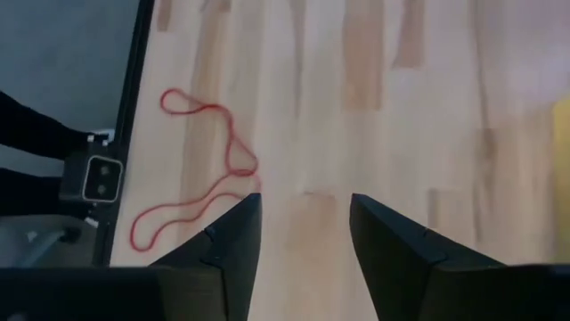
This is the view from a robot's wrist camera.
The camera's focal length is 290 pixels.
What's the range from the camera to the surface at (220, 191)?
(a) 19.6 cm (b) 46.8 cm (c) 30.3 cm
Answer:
c
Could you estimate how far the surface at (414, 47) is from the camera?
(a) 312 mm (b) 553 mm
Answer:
a
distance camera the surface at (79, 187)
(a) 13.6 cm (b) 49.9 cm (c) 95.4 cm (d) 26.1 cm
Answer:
d
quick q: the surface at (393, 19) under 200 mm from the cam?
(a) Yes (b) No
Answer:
b
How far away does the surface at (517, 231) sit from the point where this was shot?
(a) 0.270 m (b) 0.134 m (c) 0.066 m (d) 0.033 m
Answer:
a
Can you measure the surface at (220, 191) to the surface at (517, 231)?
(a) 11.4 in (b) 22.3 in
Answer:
a
